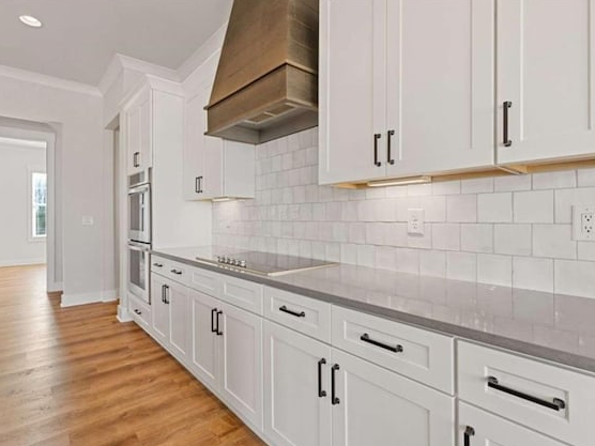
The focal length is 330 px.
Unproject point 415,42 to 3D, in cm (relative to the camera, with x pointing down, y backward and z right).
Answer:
(-68, -128, 45)

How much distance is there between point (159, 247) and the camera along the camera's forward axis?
10.1ft

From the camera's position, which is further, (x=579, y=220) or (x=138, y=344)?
(x=138, y=344)

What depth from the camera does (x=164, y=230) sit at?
123 inches

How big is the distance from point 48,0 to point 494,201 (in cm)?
360

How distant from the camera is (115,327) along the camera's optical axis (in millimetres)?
3495

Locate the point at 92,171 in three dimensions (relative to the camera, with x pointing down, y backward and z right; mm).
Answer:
(-715, -4576, -2857)

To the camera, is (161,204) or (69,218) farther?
(69,218)

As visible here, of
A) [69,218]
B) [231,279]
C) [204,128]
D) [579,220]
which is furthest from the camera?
[69,218]

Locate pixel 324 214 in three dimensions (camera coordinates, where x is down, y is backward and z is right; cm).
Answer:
(-5, -214, 17)

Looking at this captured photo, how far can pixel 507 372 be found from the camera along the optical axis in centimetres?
84

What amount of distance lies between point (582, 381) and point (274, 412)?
1.24 m

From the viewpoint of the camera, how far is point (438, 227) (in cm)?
156

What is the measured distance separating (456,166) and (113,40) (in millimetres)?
3620

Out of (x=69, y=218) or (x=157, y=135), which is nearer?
(x=157, y=135)

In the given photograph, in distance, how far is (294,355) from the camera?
1.46 m

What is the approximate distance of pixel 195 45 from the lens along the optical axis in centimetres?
343

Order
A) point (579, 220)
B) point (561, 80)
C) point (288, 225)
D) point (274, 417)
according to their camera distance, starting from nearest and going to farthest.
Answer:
point (561, 80) → point (579, 220) → point (274, 417) → point (288, 225)

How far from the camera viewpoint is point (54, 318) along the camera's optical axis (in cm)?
382

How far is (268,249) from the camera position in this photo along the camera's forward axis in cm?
261

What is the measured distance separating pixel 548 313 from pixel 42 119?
5425 millimetres

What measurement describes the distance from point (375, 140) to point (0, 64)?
4.79m

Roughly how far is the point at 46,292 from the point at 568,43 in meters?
6.47
